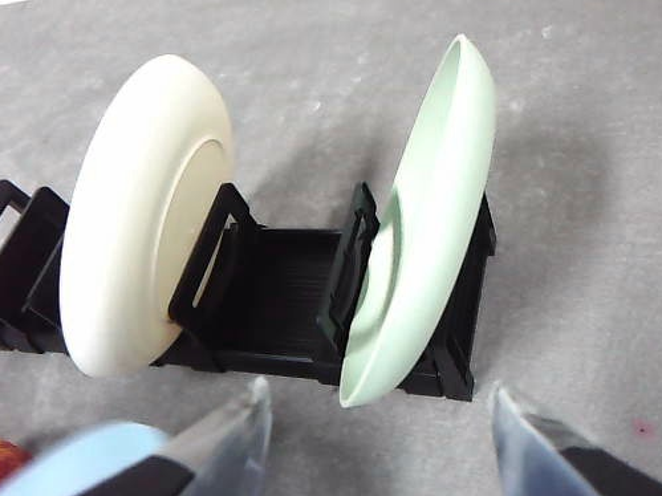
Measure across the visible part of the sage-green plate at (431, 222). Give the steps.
Real size ≈ 15.9 cm
Opposite edges: (366, 401), (484, 59)
Size in the image = √((484 − 366)² + (401 − 59)²) = 362 px
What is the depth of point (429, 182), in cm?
22.7
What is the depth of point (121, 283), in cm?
29.4
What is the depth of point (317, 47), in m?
0.584
